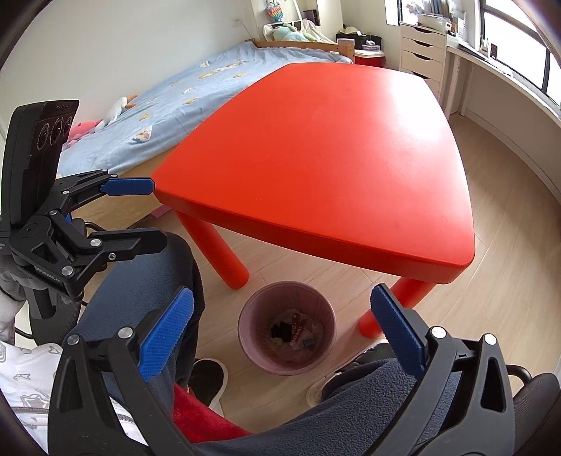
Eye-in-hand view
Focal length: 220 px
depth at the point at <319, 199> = 24.6 cm
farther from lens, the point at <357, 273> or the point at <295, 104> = the point at <357, 273>
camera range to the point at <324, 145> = 30.5 cm
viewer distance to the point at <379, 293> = 10.1 cm
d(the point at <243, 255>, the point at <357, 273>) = 39.8 cm
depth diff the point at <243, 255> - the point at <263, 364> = 38.1 cm
